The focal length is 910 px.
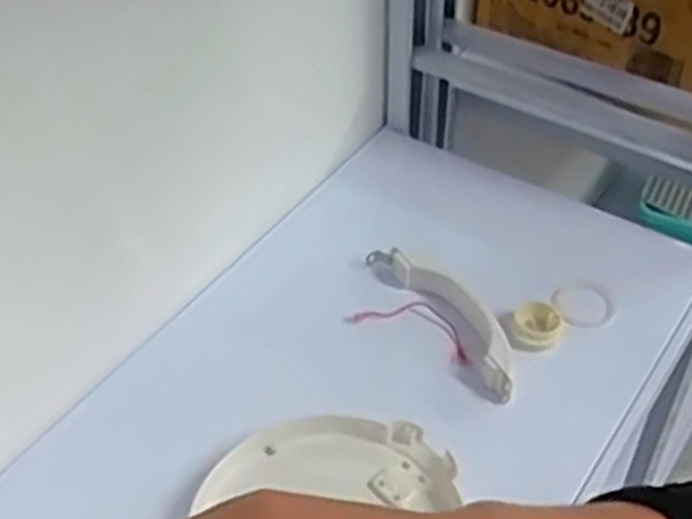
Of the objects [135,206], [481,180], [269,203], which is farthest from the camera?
[481,180]

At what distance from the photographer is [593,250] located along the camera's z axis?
96.5 cm

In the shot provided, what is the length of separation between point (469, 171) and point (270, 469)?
0.445 metres

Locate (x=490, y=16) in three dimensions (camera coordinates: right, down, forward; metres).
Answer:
(0.189, -0.317, 1.199)

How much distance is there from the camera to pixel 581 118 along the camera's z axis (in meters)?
1.025

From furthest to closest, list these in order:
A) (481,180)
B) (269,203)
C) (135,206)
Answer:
(481,180)
(269,203)
(135,206)

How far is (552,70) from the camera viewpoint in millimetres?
1023

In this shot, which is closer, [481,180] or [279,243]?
[279,243]

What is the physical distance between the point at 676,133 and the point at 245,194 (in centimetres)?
44.2

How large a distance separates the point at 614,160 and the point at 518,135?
12.7 cm

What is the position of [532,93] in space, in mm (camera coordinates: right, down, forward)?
(209, -186, 1030)

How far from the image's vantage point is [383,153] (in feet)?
3.330

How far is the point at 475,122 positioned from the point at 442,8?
0.576 feet

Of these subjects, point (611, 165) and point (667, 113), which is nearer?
point (667, 113)

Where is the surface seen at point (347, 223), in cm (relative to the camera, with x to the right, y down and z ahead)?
(0.2, -3.8, 96.6)

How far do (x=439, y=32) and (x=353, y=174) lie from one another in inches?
8.18

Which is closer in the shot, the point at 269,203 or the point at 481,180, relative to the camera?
the point at 269,203

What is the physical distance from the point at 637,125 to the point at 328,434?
486mm

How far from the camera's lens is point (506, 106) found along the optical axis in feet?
3.549

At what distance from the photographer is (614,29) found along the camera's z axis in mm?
1047

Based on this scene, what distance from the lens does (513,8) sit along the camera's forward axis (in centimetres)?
115.6

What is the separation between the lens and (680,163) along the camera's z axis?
967mm

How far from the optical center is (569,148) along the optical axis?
110.0cm
